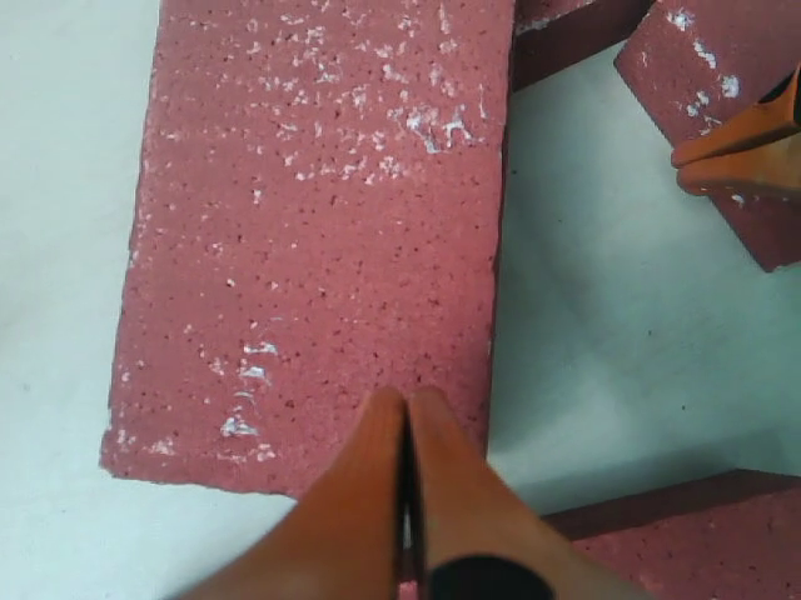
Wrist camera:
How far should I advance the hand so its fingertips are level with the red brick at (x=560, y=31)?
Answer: about 6.6 inches
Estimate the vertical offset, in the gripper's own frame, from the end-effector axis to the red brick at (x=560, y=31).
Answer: up by 2.9 inches
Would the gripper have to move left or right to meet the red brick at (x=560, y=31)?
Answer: right
